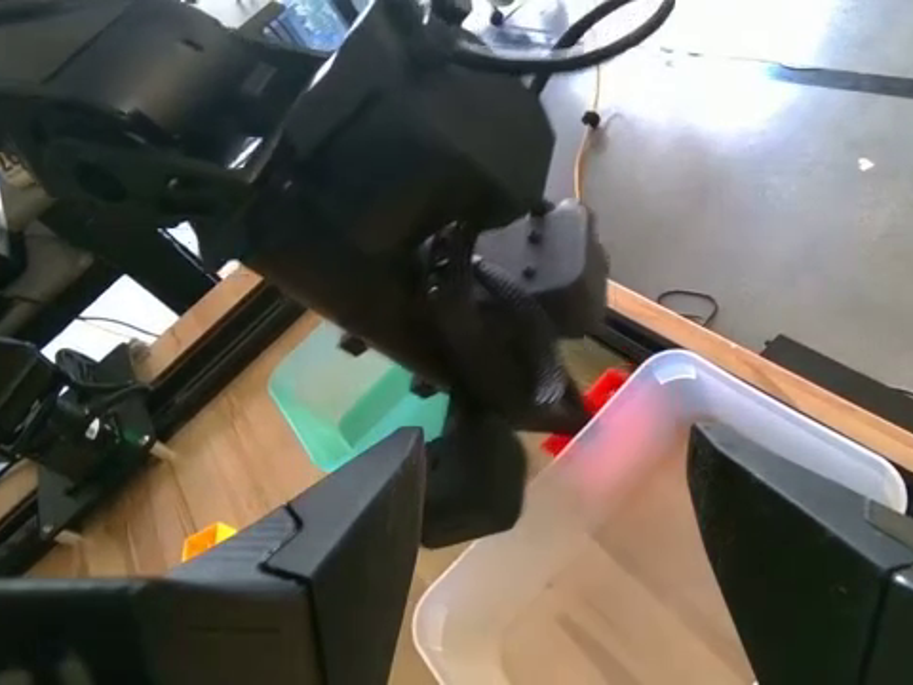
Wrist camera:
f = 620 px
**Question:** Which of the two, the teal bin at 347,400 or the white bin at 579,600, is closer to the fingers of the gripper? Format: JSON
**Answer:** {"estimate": "white bin"}

